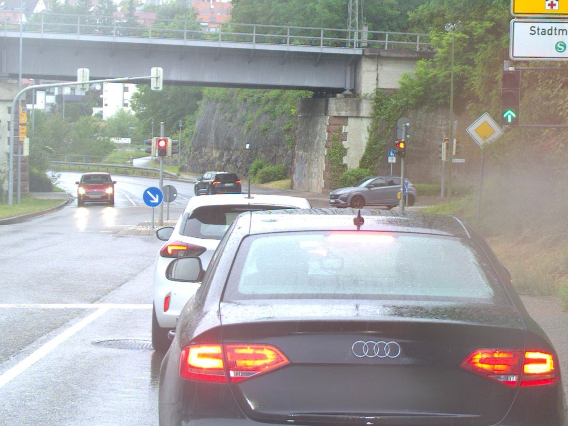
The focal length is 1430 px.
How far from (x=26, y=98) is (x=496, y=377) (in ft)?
240

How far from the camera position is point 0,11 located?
7601cm

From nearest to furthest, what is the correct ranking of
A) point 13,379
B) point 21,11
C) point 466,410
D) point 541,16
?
point 466,410 < point 13,379 < point 541,16 < point 21,11

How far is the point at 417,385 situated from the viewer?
18.2 feet

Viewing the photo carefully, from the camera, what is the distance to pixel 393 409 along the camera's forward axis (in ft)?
18.1

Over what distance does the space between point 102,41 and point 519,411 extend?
7420 centimetres

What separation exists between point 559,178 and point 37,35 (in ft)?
176

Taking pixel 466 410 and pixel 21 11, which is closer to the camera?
pixel 466 410

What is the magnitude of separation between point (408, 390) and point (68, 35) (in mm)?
72781

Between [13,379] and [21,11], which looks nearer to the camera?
[13,379]

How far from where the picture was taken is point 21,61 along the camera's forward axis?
7759 centimetres

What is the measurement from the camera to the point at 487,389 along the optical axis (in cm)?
553

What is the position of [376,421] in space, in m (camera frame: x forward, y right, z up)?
(5.54, 0.36, -0.80)

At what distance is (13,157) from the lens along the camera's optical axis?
76824mm

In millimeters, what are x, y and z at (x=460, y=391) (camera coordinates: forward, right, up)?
(5487, 676, -680)

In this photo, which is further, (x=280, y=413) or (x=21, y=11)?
(x=21, y=11)

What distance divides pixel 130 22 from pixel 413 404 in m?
73.3

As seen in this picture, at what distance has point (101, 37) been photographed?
253ft

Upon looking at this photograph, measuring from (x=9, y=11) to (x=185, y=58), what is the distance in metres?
9.94

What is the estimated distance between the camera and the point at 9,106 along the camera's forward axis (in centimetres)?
7674

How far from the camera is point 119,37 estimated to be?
77.2m

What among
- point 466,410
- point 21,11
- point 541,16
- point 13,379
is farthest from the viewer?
point 21,11

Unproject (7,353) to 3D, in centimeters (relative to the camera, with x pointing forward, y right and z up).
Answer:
(1266, -243, -123)
